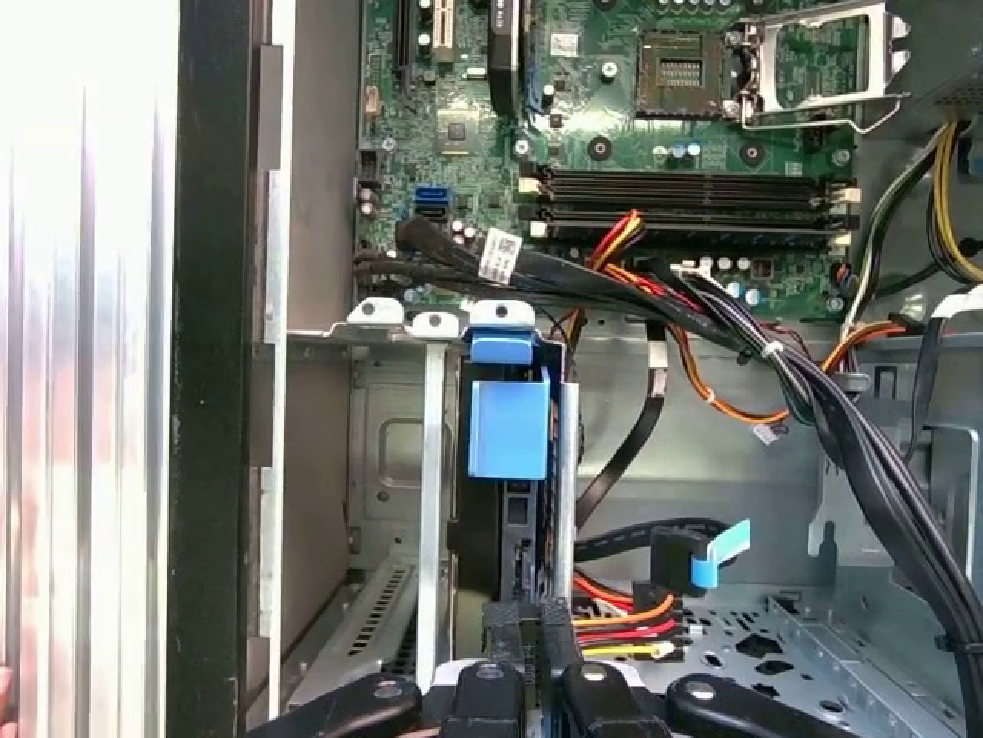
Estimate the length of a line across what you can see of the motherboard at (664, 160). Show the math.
True size ≈ 24.1 cm
Edge pixels: (360, 160), (853, 160)
Apparent size = 853 - 360 = 493 px
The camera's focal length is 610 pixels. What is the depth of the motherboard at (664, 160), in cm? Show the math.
Depth = focal length · true size / apparent size = 610 · 24.1 / 493 = 29.8 cm
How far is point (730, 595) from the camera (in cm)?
31.6
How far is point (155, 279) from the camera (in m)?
0.327
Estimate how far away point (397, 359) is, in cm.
31.9
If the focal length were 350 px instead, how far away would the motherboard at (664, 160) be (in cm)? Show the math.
Depth = focal length · true size / apparent size = 350 · 24.1 / 493 = 17.1 cm
